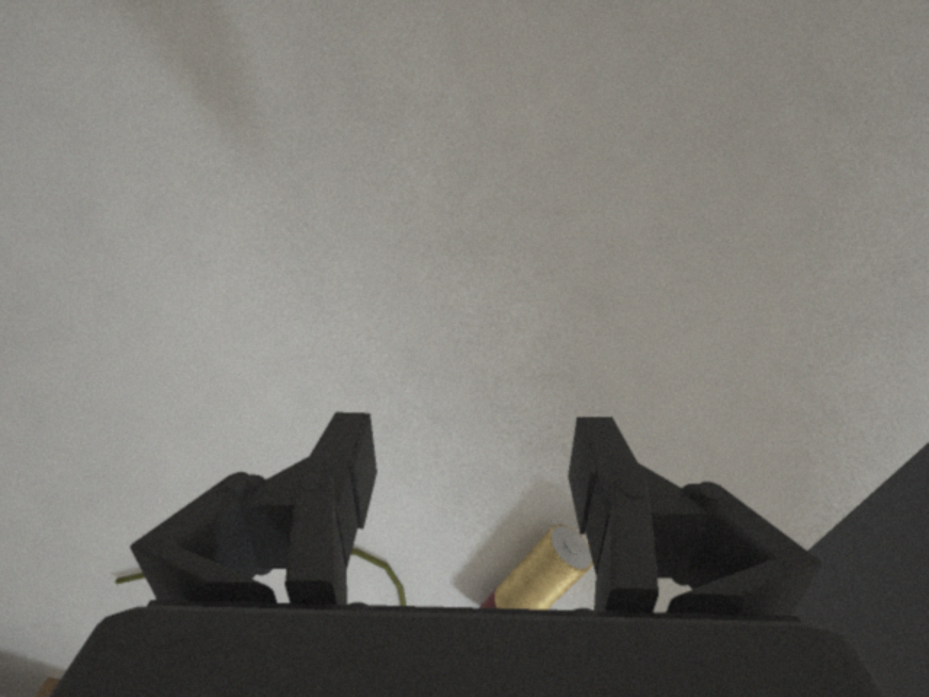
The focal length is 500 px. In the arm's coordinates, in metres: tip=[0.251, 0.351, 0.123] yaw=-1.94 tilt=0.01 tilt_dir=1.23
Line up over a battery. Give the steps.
Battery: pixel (545, 572)
Where the gripper would land: (476, 348)
Gap right in the image ≈ 0.029 m
Gap up in the image ≈ -0.093 m
Image right, in the arm's axes = (cos(yaw), sin(yaw)) = (cos(-1.94), sin(-1.94)) = (-0.361, -0.933)
Image up, in the arm's axes = (-sin(yaw), cos(yaw)) = (0.933, -0.361)
Move = gap right × image right + gap up × image up = 0.029 × (-0.361, -0.933) + (-0.093) × (0.933, -0.361) = (-0.097, 0.007) m
Goal = tip + move = (0.251, 0.351) + (-0.097, 0.007) = (0.154, 0.358) m
Distance to move = √((-0.097)² + 0.007²) = 0.097 m
Lined up before the move (within 0.02 m)? 0.097 ≥ 0.02, so no
